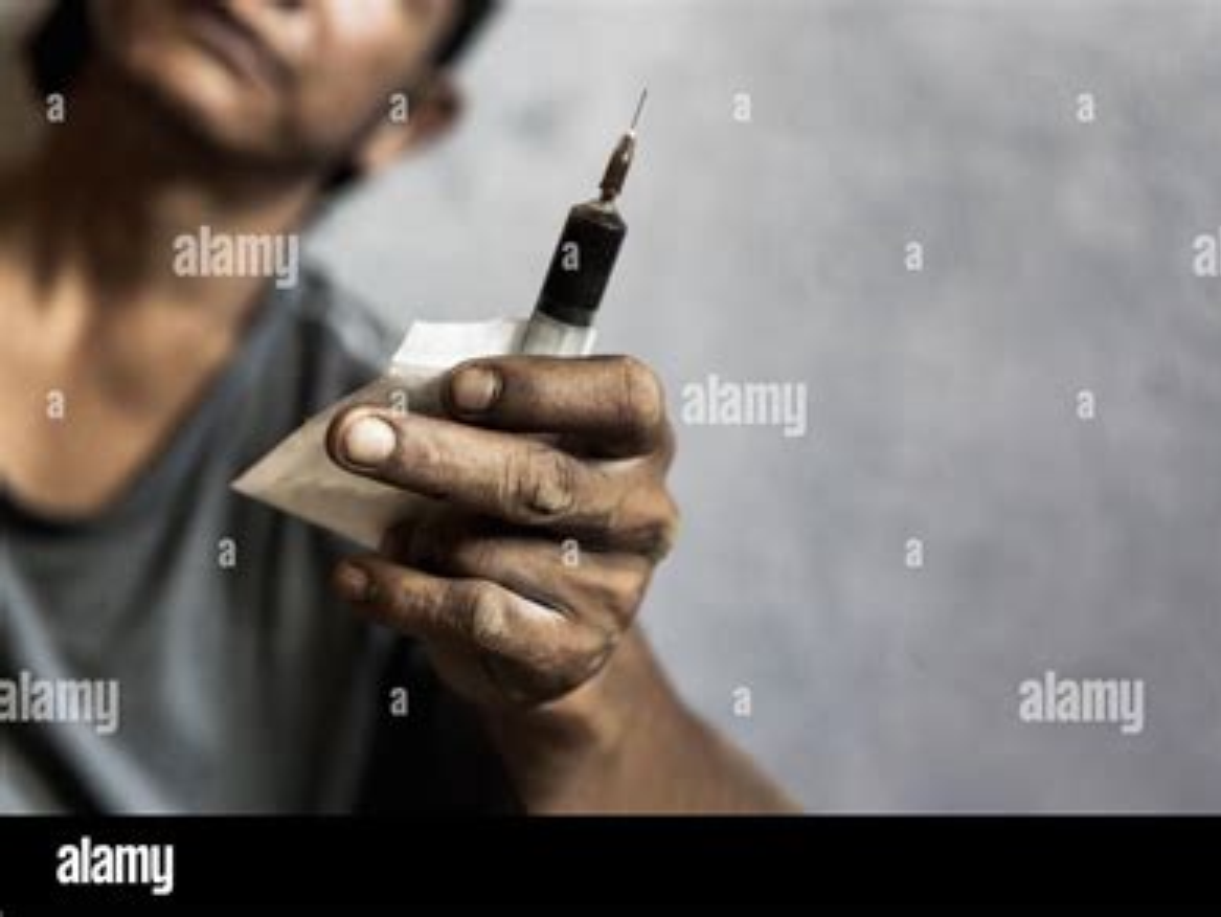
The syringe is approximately 14 millimeters in width.
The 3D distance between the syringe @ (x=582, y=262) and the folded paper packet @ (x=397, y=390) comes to 54 millimeters.
